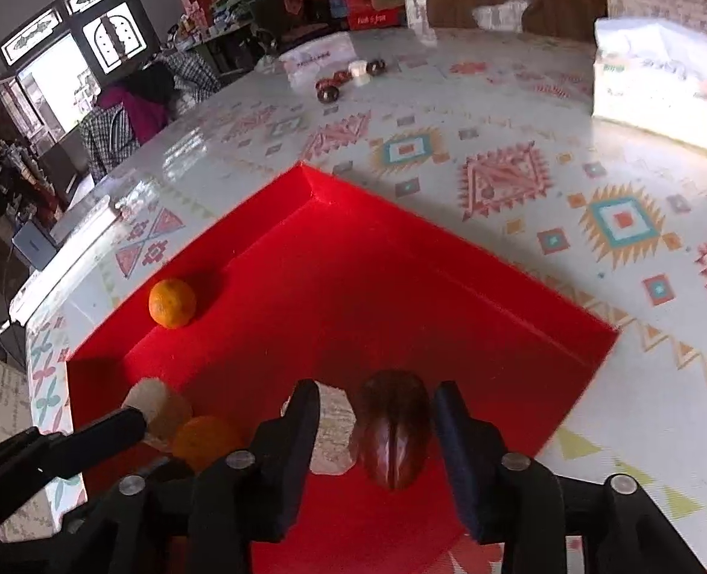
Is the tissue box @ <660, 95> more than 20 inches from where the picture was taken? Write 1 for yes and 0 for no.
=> 0
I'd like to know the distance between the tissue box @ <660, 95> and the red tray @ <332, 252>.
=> 12.0 inches
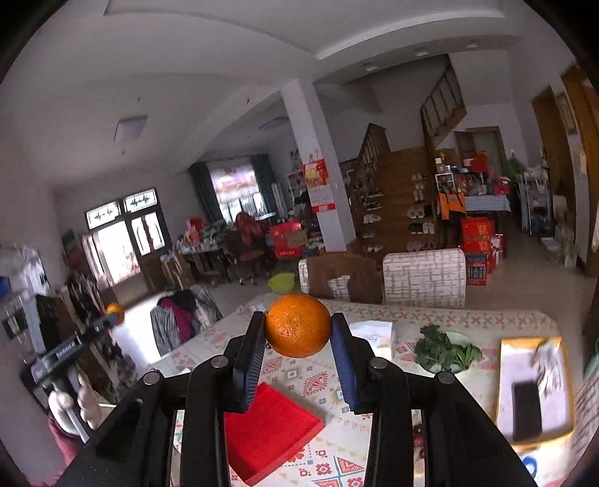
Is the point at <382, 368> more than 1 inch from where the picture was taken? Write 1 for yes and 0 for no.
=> 1
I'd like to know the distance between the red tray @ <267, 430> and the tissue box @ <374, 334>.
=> 15.6 inches
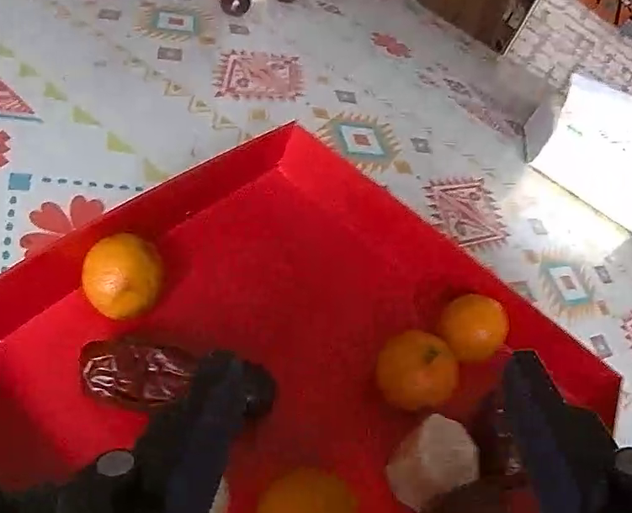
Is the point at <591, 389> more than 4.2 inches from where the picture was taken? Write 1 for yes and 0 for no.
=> 1
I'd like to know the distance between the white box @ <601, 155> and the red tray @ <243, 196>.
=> 13.1 inches
